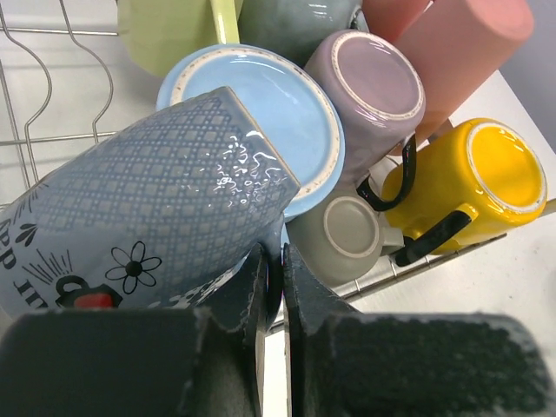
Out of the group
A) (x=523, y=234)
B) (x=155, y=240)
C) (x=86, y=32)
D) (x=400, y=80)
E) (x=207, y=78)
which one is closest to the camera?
(x=155, y=240)

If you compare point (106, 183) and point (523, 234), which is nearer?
point (106, 183)

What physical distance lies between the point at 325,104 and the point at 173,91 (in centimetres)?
8.1

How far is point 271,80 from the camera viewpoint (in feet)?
0.596

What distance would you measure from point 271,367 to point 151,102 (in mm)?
239

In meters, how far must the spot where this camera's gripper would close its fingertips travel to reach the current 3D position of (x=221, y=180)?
0.048

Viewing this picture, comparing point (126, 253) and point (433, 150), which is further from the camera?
point (433, 150)

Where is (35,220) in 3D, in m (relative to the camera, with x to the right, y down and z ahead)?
(-0.087, 0.003, 0.120)

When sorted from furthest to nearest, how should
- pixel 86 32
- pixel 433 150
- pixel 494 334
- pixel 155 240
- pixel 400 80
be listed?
1. pixel 86 32
2. pixel 433 150
3. pixel 400 80
4. pixel 155 240
5. pixel 494 334

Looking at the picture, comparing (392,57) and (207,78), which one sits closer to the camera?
(207,78)

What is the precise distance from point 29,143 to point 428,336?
29.1 centimetres

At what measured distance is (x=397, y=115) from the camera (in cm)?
20.9

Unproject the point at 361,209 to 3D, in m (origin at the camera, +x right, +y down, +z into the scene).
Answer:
(0.052, -0.001, 0.213)

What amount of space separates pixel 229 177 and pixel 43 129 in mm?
214

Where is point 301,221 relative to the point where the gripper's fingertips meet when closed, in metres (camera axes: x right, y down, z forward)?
(0.015, -0.012, 0.064)

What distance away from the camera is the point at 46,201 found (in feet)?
0.397

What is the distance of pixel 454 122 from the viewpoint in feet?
1.484

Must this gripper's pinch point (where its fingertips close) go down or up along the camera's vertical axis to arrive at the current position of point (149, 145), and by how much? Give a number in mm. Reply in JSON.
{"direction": "up", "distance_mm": 41}

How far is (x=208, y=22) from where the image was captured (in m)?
0.205

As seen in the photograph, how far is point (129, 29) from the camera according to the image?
0.228 m

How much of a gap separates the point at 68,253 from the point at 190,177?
5.1 cm

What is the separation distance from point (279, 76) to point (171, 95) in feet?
0.198

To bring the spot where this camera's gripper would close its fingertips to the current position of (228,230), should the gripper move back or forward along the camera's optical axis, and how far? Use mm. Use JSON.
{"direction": "back", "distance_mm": 30}

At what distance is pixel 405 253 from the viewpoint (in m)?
0.244

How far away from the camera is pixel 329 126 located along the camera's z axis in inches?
7.31

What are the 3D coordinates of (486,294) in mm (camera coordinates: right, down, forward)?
(226, 89, 366)

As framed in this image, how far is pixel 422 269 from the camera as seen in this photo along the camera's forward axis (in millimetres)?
344
